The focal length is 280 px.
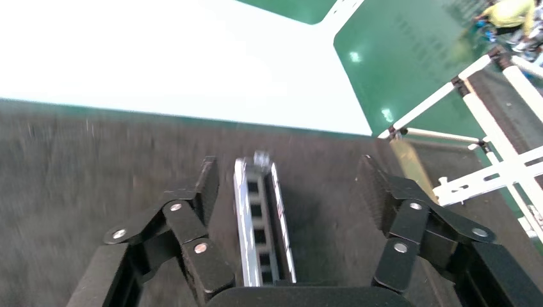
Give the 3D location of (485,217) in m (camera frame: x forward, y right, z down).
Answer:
(1.220, 0.941, 0.267)

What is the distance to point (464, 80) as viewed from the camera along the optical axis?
83.7 cm

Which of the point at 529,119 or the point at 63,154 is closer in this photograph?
the point at 63,154

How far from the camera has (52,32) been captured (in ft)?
0.86

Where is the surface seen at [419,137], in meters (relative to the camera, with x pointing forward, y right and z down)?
(1.247, 0.661, -0.089)

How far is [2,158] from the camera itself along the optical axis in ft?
0.52

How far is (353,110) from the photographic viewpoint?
57.1 cm

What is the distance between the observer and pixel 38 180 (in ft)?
0.52

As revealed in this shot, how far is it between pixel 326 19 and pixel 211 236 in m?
0.62

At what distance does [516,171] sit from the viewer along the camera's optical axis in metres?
0.38

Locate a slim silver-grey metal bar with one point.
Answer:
(262, 224)

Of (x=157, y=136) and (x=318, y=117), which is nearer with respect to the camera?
(x=157, y=136)

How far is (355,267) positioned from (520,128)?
821 mm

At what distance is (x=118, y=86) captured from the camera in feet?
0.96

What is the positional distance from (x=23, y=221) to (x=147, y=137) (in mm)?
85

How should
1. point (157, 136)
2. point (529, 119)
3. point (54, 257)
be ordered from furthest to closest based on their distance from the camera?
point (529, 119), point (157, 136), point (54, 257)

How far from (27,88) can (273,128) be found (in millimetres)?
211

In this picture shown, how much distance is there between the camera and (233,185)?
0.22 m
